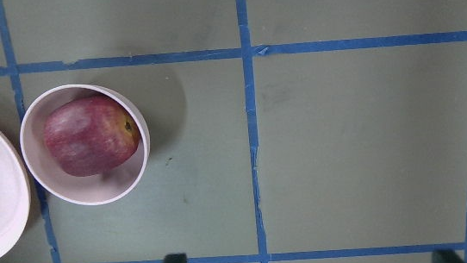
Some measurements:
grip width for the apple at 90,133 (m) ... 0.076
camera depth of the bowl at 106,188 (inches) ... 15.9
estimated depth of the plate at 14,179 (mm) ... 440
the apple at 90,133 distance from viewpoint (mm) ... 358
